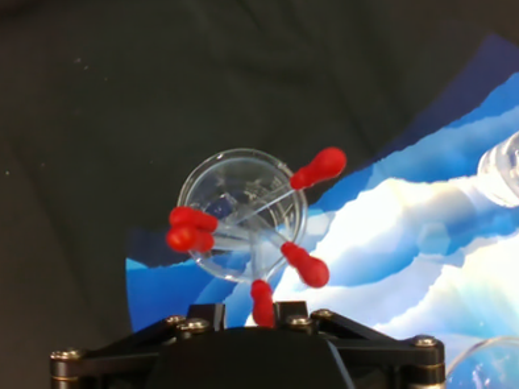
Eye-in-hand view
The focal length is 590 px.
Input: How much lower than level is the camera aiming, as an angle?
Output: 80°
